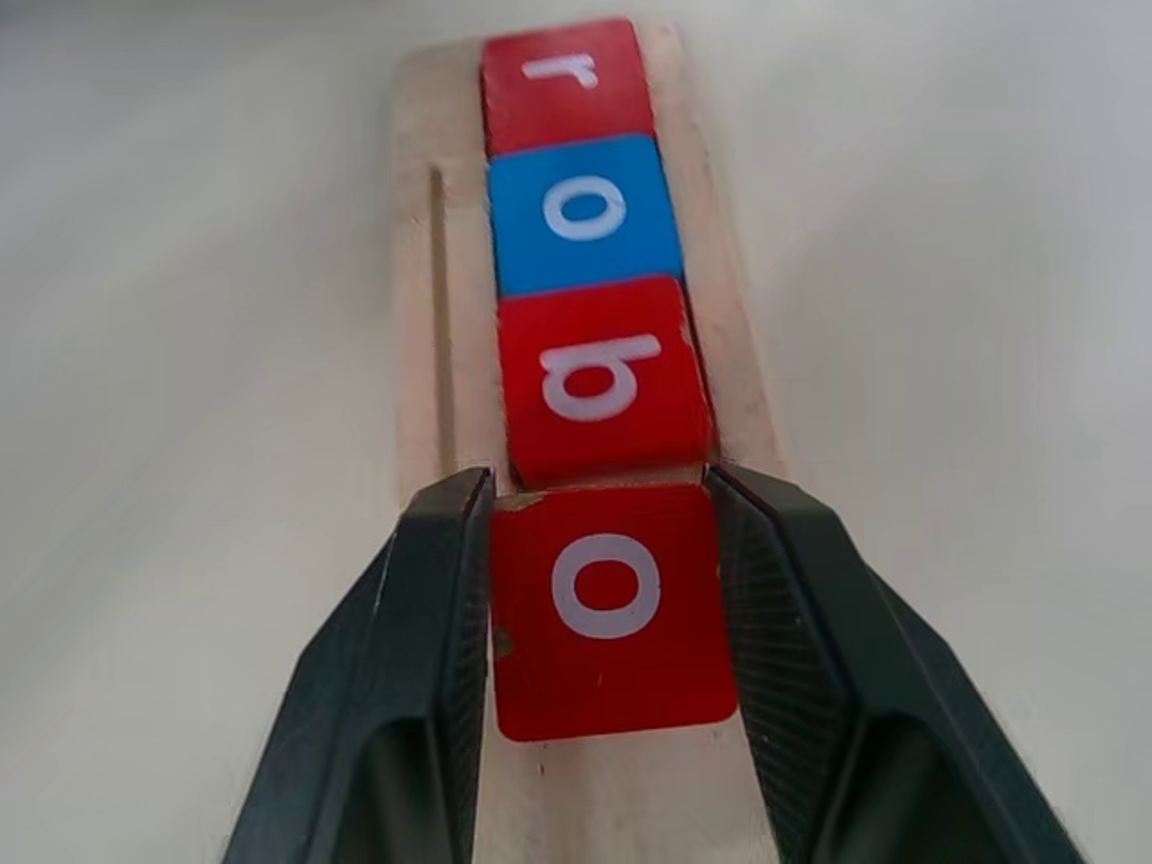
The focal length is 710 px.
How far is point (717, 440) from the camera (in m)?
0.11
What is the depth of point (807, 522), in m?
0.08
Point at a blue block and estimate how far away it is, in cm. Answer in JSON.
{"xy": [582, 211], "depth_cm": 12.2}
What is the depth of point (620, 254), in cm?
11.7
